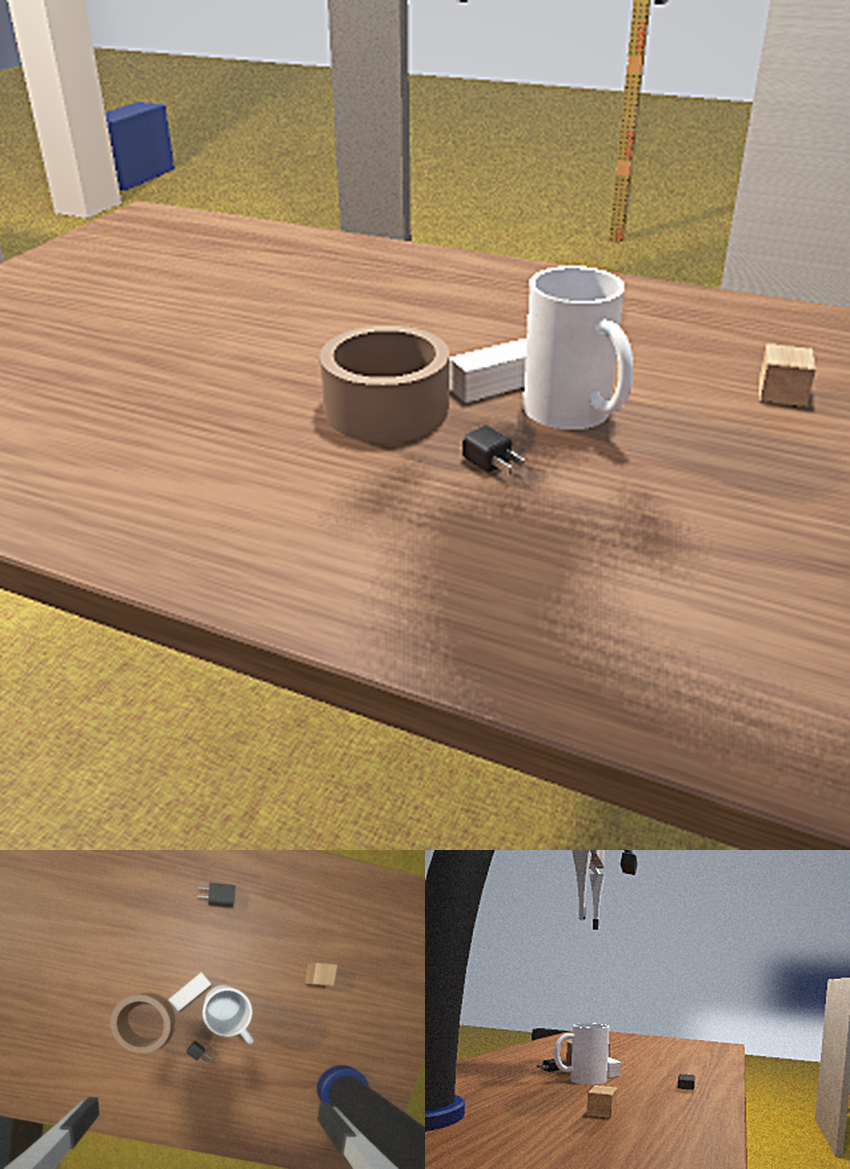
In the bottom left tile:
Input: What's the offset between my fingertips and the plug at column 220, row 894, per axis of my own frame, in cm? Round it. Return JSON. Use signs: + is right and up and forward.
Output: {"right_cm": 1, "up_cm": 19, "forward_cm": 28}
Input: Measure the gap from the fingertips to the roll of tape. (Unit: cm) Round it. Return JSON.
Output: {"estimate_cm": 30}
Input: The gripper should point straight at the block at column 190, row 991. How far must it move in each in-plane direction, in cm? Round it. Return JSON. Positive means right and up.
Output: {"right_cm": -3, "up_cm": 3}
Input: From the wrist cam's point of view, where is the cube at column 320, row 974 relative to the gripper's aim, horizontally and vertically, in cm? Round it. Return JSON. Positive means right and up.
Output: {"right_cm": 18, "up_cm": 6}
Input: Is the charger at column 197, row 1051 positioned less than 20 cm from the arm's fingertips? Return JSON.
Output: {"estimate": false}
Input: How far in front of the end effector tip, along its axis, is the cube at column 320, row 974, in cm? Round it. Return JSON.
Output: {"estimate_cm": 26}
